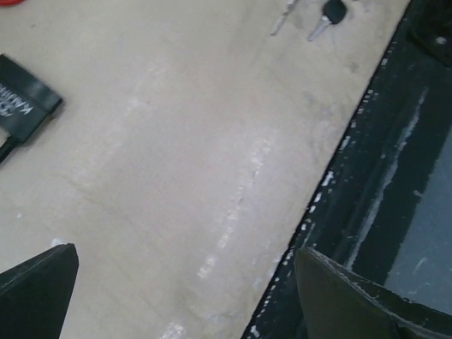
Input: Seen from the reverse side of a transparent slide of this photo, which side of the black padlock is the key at (333, 8) on: right or left?
[1] left
[2] right
Output: 1
Input: Suppose someone nudged the black padlock farther from the gripper. In the camera's view, would it shift left or right?
[1] left
[2] right
Output: 1
Input: If you stood where the camera is, facing the same way, which way, left or right, would you turn your head to look straight at the key at (333, 8)?
[1] left
[2] right
Output: 2
